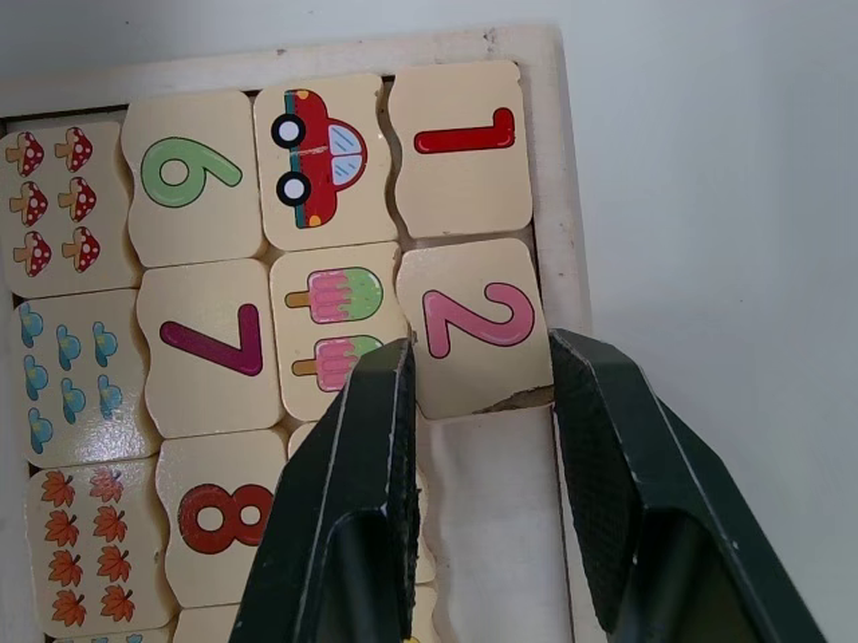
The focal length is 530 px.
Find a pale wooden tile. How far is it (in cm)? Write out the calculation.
Location: (189, 148)
Edge pixels: (182, 94), (199, 262)
Size in the image = √((199 - 182)² + (262 - 94)²) = 169 px
Physical size ≈ 3.7 cm
Depth = focal length · physical size / size in the image = 530 · 3.7 / 169 = 11.6 cm
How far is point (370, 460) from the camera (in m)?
0.066
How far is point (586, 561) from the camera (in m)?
0.081
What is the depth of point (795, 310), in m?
0.117
